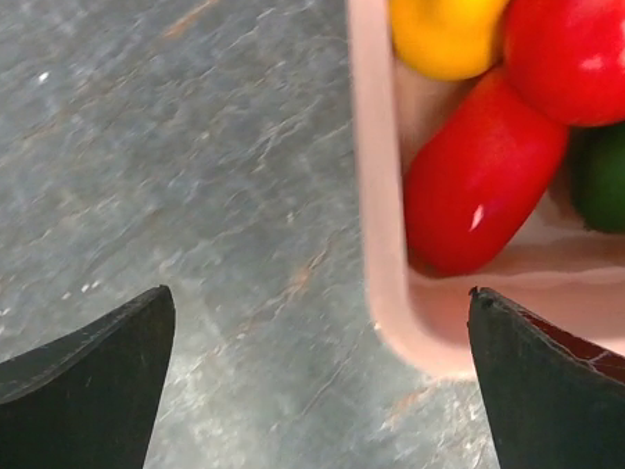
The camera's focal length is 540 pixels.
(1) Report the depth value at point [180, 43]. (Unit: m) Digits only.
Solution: 0.326
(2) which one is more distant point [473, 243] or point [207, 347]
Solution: point [207, 347]
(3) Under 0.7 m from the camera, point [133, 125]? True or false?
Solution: true
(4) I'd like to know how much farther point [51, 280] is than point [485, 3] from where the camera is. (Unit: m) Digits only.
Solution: 0.104
